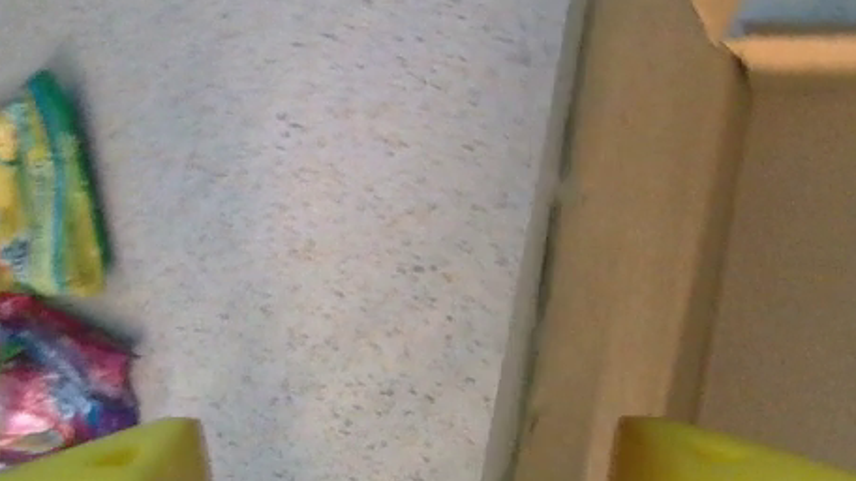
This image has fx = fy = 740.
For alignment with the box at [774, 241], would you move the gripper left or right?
Right.
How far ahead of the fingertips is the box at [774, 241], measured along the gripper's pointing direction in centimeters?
Approx. 14.9 centimetres.
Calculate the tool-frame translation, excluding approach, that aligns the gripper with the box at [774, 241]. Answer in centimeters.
12.7 centimetres right; 5.6 centimetres down.
